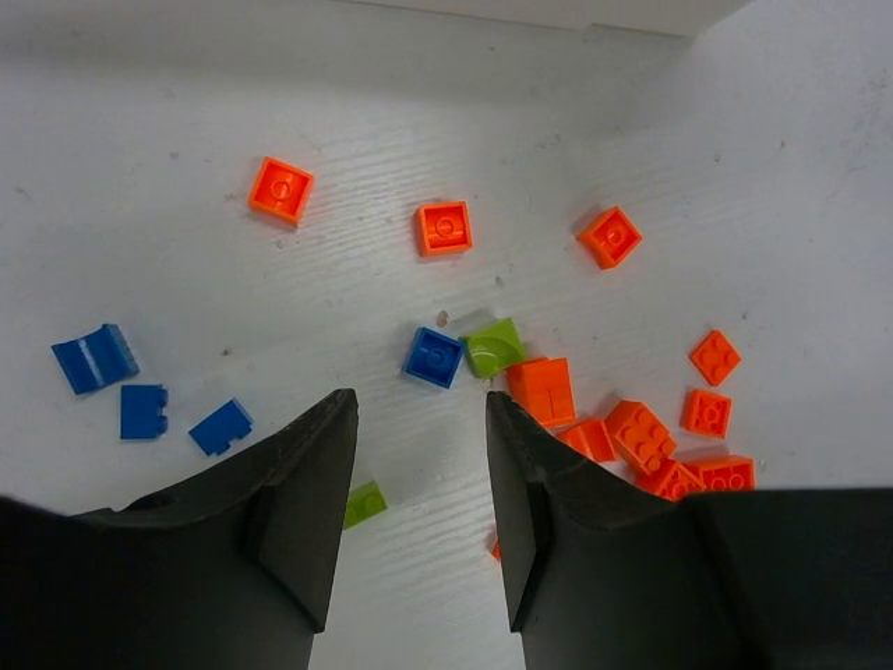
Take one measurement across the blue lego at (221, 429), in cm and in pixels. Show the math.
True size ≈ 1.7 cm
Edge pixels: (200, 446), (245, 411)
Apparent size = sqrt((245 - 200)^2 + (446 - 411)^2) = 57 px
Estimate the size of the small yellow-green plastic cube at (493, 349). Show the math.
True size ≈ 1.8 cm
Edge pixels: (470, 360), (518, 338)
Apparent size = sqrt((518 - 470)^2 + (360 - 338)^2) = 53 px
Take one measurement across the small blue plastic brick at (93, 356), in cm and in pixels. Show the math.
True size ≈ 1.6 cm
Edge pixels: (85, 336), (106, 386)
Apparent size = sqrt((106 - 85)^2 + (386 - 336)^2) = 54 px
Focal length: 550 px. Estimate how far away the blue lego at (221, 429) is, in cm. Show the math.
Distance = focal length * true size / apparent size = 550 * 1.7 / 57 = 16.4 cm
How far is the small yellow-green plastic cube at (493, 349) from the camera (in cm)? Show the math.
Distance = focal length * true size / apparent size = 550 * 1.8 / 53 = 18.7 cm
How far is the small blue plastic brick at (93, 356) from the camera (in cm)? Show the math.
Distance = focal length * true size / apparent size = 550 * 1.6 / 54 = 16.3 cm
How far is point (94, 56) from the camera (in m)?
0.162
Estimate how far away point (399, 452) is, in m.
0.183
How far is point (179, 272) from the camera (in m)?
0.167
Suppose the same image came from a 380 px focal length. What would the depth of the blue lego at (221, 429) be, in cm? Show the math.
Distance = focal length * true size / apparent size = 380 * 1.7 / 57 = 11.3 cm
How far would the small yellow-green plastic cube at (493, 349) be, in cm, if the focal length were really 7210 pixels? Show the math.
Distance = focal length * true size / apparent size = 7210 * 1.8 / 53 = 244.9 cm
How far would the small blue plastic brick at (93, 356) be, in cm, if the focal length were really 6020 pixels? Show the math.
Distance = focal length * true size / apparent size = 6020 * 1.6 / 54 = 178.4 cm
